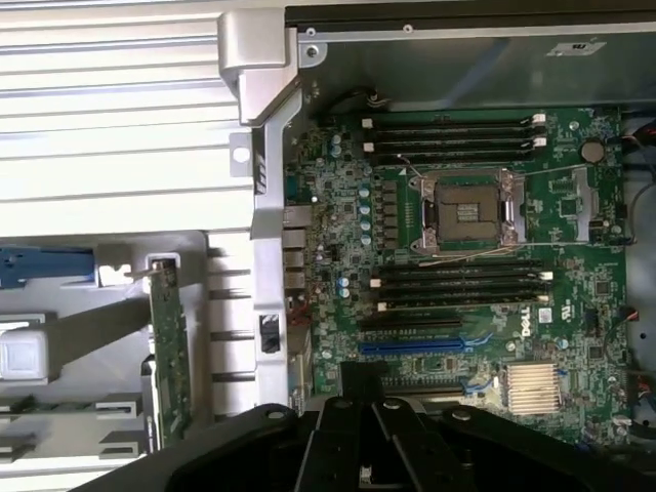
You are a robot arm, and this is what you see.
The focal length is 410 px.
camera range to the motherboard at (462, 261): 14.0 inches.
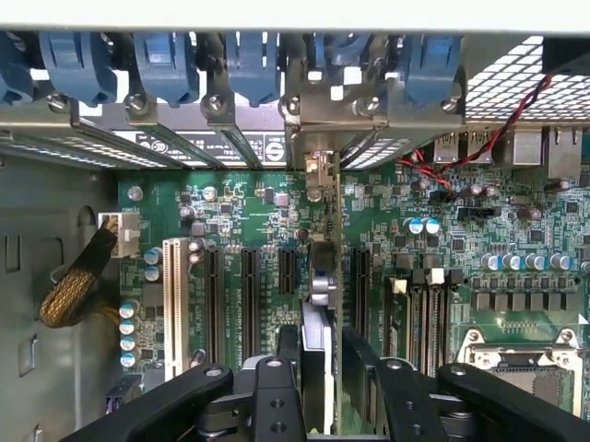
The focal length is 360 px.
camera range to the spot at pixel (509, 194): 8.1 inches.
